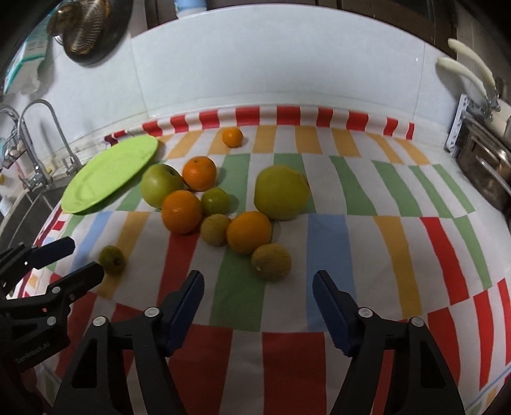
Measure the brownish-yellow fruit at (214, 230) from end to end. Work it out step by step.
Actual size ≈ 2.7 cm
Edges: (211, 245), (218, 213)
Size in the image = √((218 − 211)² + (245 − 213)²) = 33 px
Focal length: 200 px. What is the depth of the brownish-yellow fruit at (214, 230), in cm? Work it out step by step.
Depth = focal length × actual size / size in the image = 200 × 2.7 / 33 = 16.4 cm
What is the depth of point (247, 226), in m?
0.148
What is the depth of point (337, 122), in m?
0.316
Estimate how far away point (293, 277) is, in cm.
14.6
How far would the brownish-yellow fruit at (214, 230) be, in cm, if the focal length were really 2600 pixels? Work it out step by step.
Depth = focal length × actual size / size in the image = 2600 × 2.7 / 33 = 212.7 cm
